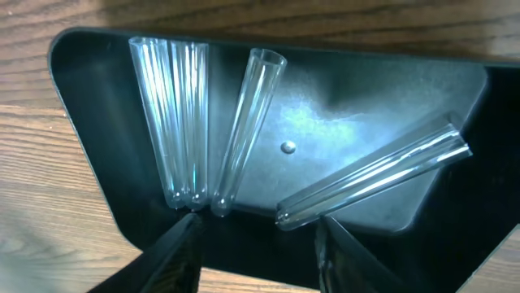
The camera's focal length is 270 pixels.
1. Which way must you shift to be aligned with the slanting tube located at column 374, row 176: left or right? Tell me briefly.
Looks like right.
2. Which way must you shift to be aligned with the twin tubes located at column 180, row 122: left or right? Tell me briefly.
Looks like left.
3. Which way must you shift to be aligned with the tray located at column 97, row 122: left or right? Tell me briefly.
Looks like left.
4. What distance is the leaning tube located at column 247, row 122 from the robot's fingertips? Tell me briefly.
0.066 m.
5. Looking at the wrist feed, should the fingers be moved up or down to point at the twin tubes located at column 180, row 122? Tell me briefly.
Up, as the camera sees it.
6. From the fingertips, how far forward (along the gripper axis) is the tray located at column 97, row 122? Tell me briefly.
About 0.040 m along the axis.
